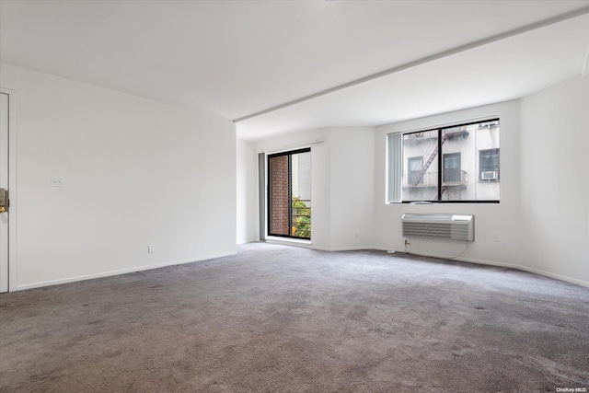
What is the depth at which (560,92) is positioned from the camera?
4047 mm

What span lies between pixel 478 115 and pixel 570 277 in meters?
2.65

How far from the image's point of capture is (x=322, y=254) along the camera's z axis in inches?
231

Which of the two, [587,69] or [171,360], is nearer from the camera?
[171,360]

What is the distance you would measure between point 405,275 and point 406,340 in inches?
81.7

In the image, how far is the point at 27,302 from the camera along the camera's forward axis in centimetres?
312

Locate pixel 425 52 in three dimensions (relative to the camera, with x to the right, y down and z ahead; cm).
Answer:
(137, -151, 324)

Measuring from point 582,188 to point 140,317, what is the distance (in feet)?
16.7

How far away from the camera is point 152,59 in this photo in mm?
3375

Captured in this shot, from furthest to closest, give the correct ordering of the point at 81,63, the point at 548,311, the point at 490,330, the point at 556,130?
the point at 556,130 → the point at 81,63 → the point at 548,311 → the point at 490,330

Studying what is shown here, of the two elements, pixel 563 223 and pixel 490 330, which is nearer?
pixel 490 330

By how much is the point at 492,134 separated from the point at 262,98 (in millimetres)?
3827

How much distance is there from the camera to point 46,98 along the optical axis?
12.3 feet

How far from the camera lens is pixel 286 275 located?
166 inches

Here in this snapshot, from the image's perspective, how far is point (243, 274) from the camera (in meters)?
4.26

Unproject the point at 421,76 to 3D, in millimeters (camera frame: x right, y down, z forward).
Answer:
(1554, -1469, 3812)

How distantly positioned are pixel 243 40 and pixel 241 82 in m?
1.07

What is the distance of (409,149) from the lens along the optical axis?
6.18 metres

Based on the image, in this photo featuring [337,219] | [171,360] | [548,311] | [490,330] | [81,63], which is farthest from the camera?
[337,219]

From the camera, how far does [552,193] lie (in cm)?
417

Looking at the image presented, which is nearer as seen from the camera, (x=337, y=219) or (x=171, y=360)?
(x=171, y=360)

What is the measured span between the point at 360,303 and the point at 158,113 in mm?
3993

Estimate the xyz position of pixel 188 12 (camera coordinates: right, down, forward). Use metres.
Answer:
(-0.87, -1.50, 2.53)
